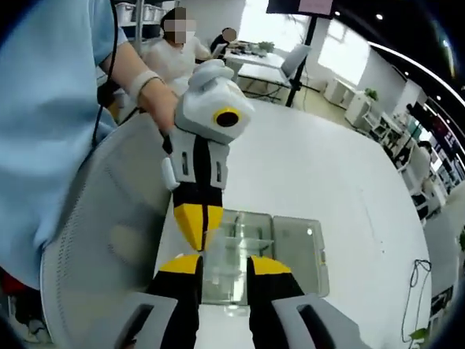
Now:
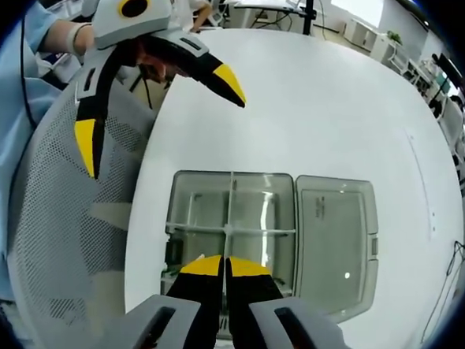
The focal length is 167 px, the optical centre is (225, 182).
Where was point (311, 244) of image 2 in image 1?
[281, 253]
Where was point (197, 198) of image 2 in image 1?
hidden
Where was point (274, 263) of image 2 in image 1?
hidden
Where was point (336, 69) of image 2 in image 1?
[307, 142]
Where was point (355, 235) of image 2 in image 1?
[308, 250]
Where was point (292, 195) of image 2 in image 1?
[270, 227]
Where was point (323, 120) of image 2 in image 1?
[291, 184]
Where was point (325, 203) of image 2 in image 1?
[289, 232]
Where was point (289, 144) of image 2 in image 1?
[268, 199]
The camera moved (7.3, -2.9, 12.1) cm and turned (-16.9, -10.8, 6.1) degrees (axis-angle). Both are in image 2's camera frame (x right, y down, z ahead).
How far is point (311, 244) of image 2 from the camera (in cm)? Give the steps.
Same point in image 1: (281, 253)
Lens distortion: too large to triangulate
Depth ≈ 13.9 cm
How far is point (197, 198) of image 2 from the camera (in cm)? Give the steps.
Same point in image 1: hidden, so can't triangulate
Depth ≈ 19.7 cm
